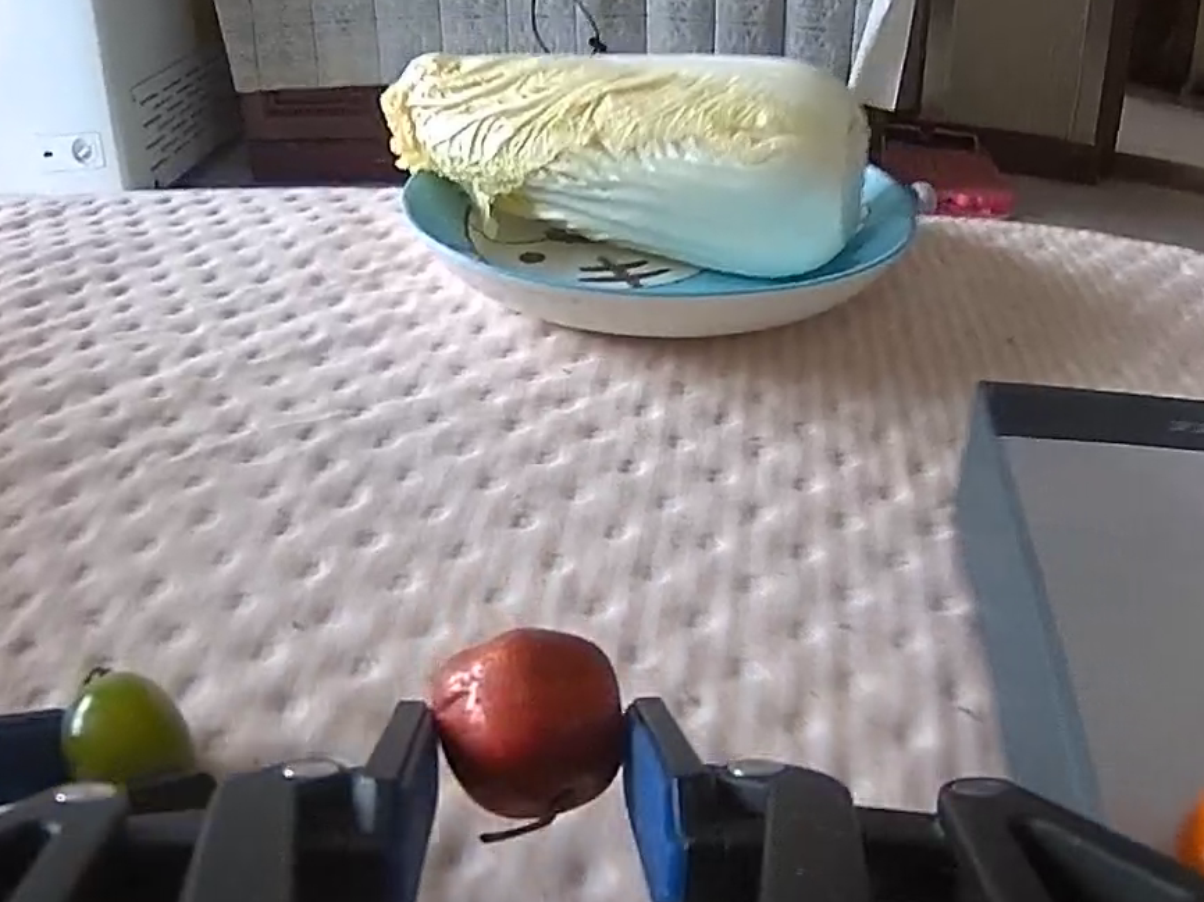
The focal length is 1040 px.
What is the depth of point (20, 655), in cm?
23.9
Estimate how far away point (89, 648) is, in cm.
24.1
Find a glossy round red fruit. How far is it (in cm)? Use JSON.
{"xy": [529, 720], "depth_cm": 12.8}
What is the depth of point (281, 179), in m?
1.849
